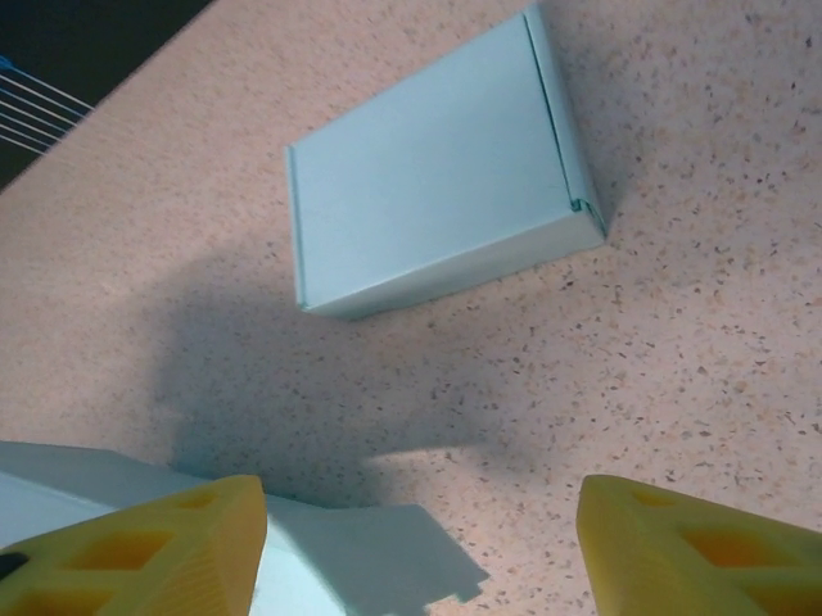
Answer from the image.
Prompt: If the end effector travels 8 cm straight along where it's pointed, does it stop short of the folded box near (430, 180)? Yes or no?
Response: Yes

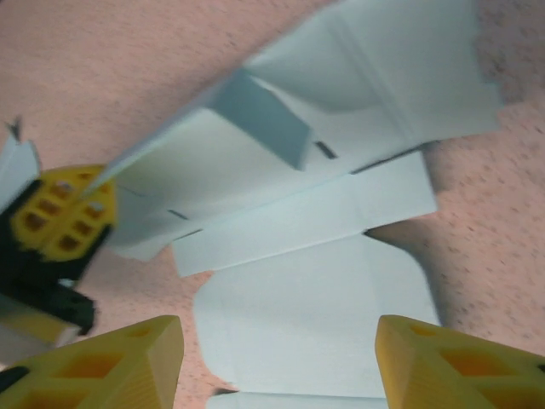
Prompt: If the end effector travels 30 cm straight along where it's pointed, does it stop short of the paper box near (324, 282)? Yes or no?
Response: No

